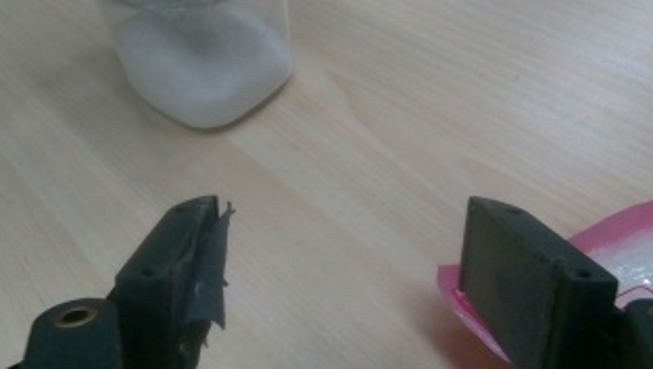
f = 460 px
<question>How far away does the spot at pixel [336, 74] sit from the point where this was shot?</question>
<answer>Estimated at 9.7 in.</answer>
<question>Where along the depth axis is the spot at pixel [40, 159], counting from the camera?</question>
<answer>Roughly 8.1 in.</answer>
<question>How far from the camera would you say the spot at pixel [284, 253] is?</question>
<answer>Roughly 7.0 in from the viewpoint.</answer>
